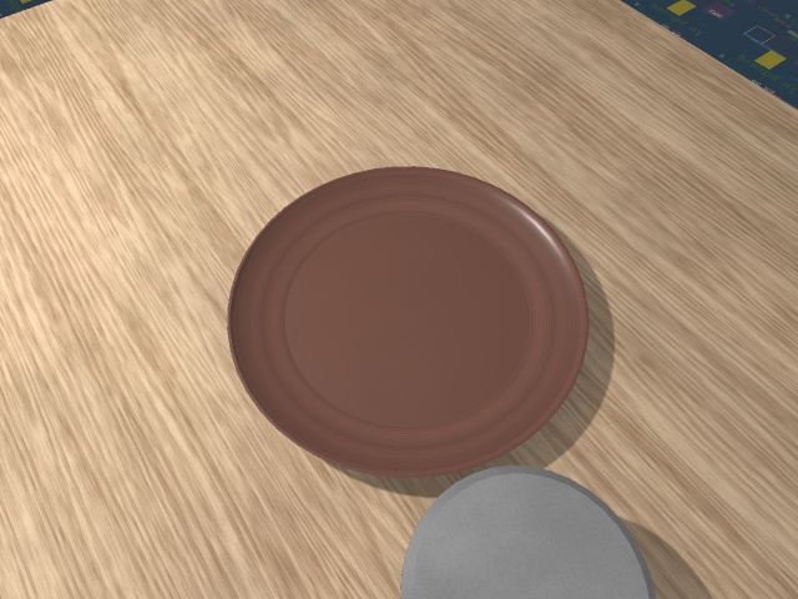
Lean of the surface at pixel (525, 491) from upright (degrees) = 90
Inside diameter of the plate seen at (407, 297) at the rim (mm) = 166
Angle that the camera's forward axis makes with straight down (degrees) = 32
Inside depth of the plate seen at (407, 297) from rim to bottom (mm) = 11
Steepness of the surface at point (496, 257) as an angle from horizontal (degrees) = 1
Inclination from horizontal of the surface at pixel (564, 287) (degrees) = 25
